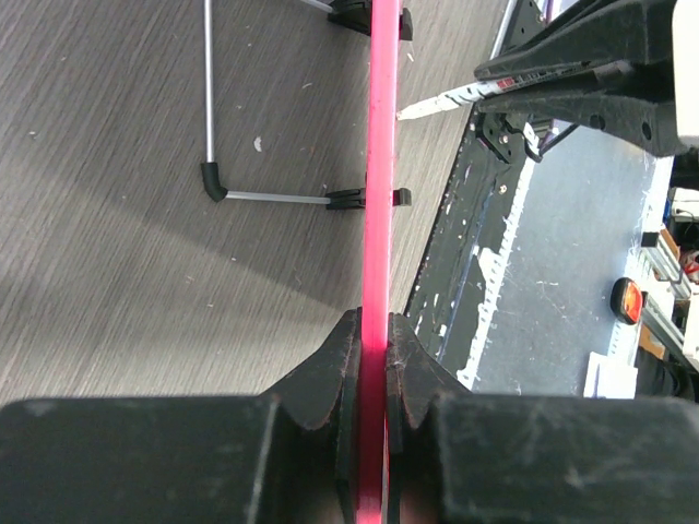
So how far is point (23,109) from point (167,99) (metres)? 0.075
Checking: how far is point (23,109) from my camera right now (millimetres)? 253
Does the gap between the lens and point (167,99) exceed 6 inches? yes
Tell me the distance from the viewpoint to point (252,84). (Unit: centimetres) 33.3
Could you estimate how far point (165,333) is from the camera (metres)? 0.302
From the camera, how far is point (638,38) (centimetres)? 16.4
